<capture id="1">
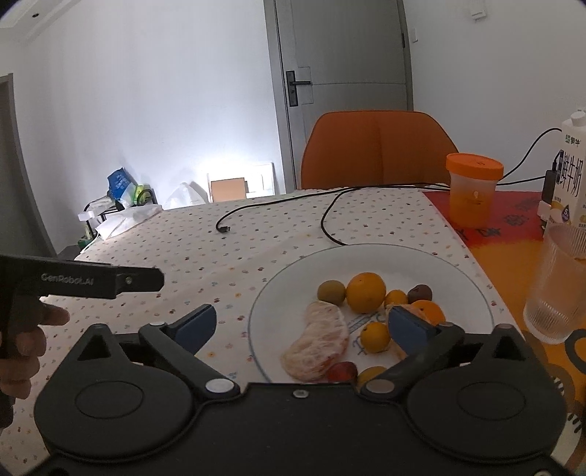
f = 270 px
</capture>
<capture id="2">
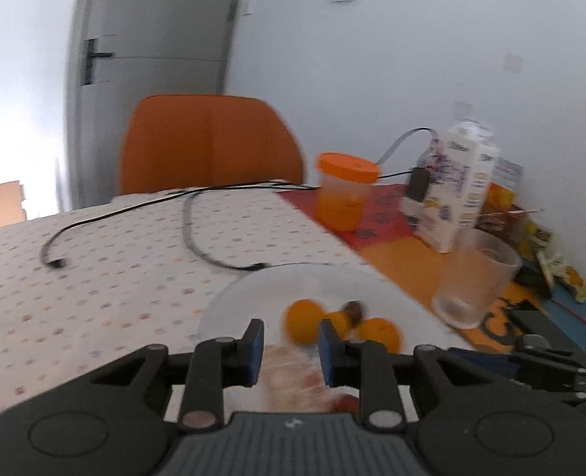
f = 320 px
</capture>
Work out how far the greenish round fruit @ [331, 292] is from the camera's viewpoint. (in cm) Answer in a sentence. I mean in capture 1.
The greenish round fruit @ [331, 292] has a depth from the camera of 25.7cm.

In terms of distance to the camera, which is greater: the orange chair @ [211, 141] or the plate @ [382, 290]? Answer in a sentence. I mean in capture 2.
Ranking the orange chair @ [211, 141] and the plate @ [382, 290] by depth, the farther comes out as the orange chair.

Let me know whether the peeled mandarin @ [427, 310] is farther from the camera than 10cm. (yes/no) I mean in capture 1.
yes

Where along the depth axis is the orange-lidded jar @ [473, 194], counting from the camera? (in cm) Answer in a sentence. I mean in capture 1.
The distance between the lens and the orange-lidded jar @ [473, 194] is 35.5cm.

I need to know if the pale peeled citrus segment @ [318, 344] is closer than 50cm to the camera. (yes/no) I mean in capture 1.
yes

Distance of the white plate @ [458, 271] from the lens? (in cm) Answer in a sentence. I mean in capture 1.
From the lens, the white plate @ [458, 271] is about 23.4cm away.

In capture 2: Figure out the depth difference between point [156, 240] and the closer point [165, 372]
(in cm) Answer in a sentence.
Relative to point [165, 372], point [156, 240] is further back by 29.8cm.

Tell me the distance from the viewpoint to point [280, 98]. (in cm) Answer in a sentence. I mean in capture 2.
The picture puts point [280, 98] at a depth of 127.5cm.

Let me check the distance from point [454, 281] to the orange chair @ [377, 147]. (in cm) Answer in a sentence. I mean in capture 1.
The distance from point [454, 281] to the orange chair @ [377, 147] is 60.0cm.

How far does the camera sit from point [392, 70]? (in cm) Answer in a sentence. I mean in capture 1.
The camera depth at point [392, 70] is 140.3cm.

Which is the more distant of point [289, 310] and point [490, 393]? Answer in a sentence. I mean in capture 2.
Of point [289, 310] and point [490, 393], the camera is farther from point [289, 310].

